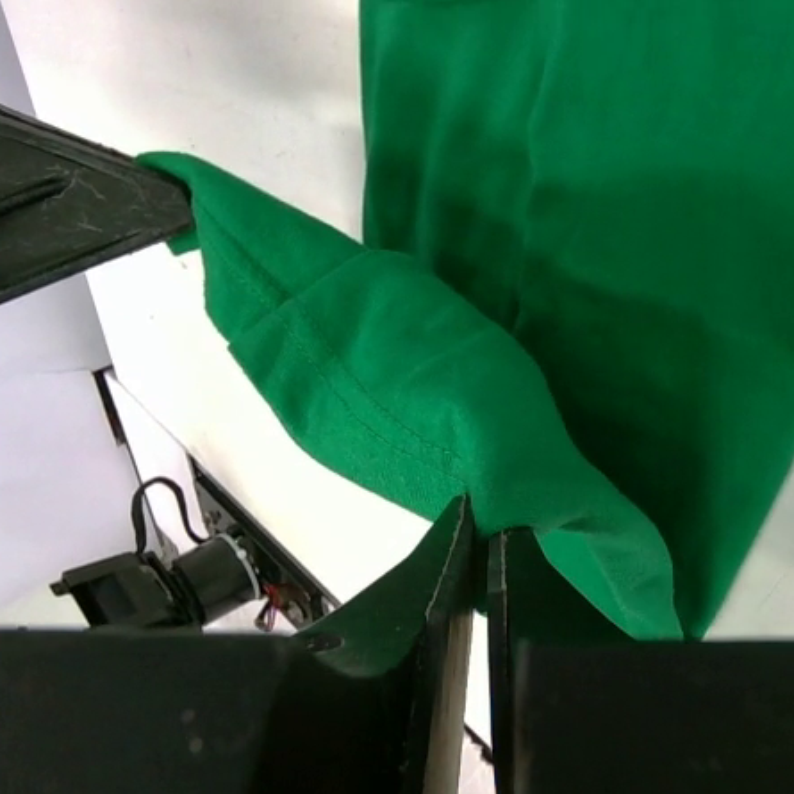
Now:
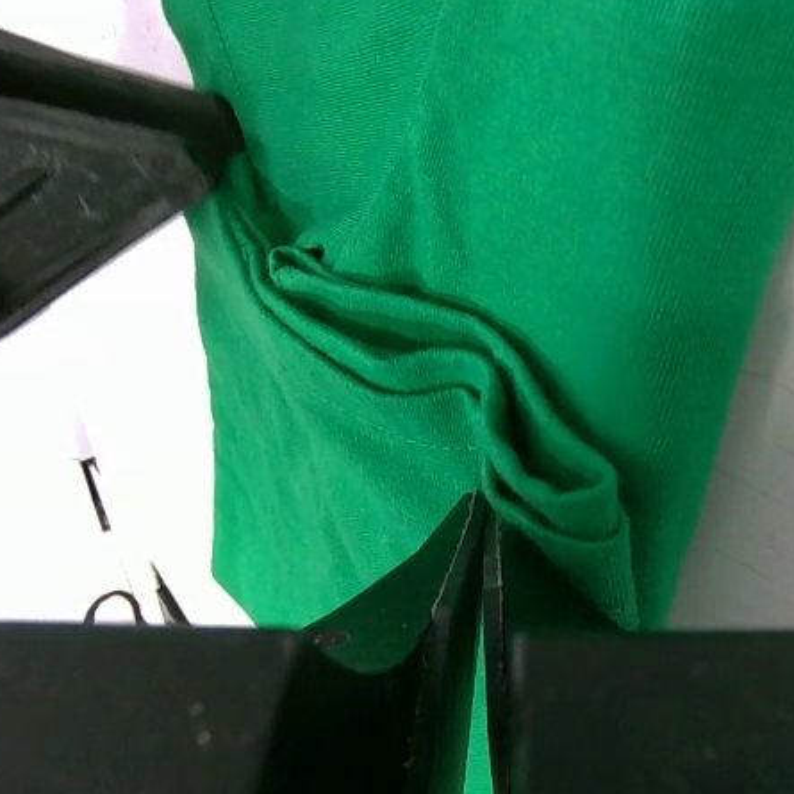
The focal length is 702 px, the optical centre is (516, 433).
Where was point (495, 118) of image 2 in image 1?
out of view
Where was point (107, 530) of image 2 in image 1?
[122, 441]
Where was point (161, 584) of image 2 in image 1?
[199, 473]
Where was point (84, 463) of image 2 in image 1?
[98, 372]
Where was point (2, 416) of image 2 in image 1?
[14, 321]
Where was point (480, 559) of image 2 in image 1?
on the gripper
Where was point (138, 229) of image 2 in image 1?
moved
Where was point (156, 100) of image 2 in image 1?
moved
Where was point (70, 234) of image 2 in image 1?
moved
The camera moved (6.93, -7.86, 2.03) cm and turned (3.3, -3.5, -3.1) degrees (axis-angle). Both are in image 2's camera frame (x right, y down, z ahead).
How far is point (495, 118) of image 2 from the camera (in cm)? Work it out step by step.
In image 1: out of view, so can't triangulate
Estimated depth ≈ 10.6 cm
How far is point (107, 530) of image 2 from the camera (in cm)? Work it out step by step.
In image 1: (122, 441)
Lens distortion: small
Without the rotation = (122, 441) rotated by (-3.3, 3.5, 3.1) degrees = (175, 461)
Parallax in y = 461 − 530 = -69 px
Pixels from centre = 461 − 433 = 28 px
Depth = (focal length × move down − pixels from centre × move ahead) / parallax = (702 × (-7.86) − 28 × 2.03) / (-69) = (-5517.72 − 56.84) / (-69) = -5574.56 / (-69) = 80.8 cm
